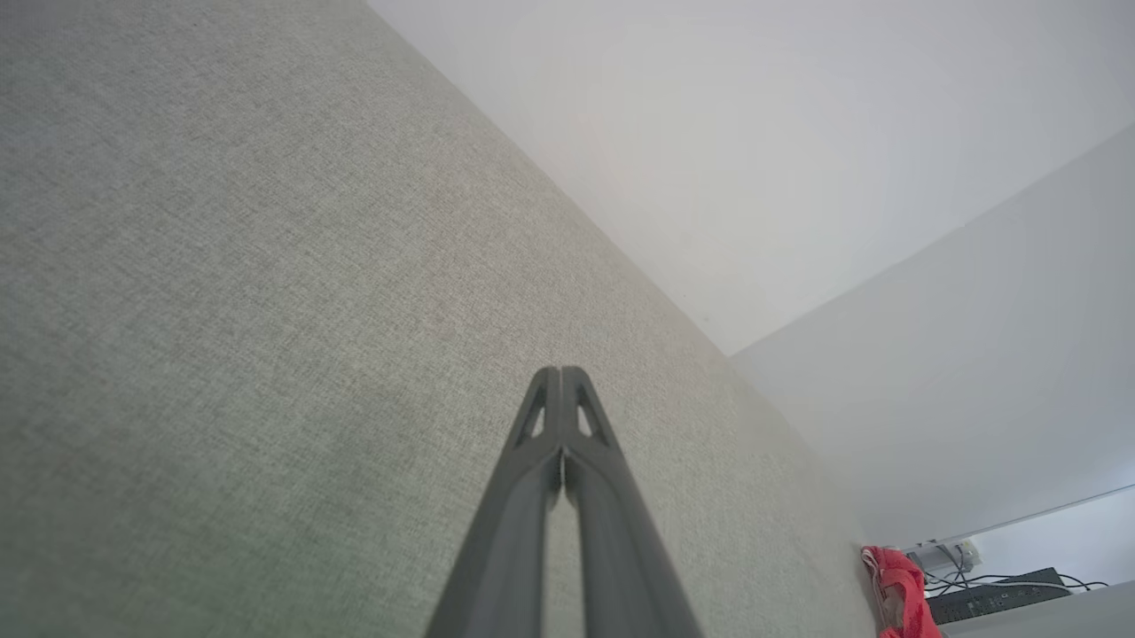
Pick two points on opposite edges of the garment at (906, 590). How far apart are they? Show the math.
Physical span ≈ 4.7 cm
Edge pixels: (876, 597), (924, 587)
Span in the image = sqrt((924 - 876)^2 + (597 - 587)^2) = 49 px
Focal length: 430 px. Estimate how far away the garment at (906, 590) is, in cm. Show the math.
Depth = focal length * physical span / span in the image = 430 * 4.7 / 49 = 41.2 cm
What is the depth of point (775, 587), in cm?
29.7
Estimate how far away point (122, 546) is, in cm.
10.5
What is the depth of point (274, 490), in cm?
13.4
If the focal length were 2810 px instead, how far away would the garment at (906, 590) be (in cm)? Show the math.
Depth = focal length * physical span / span in the image = 2810 * 4.7 / 49 = 269.5 cm
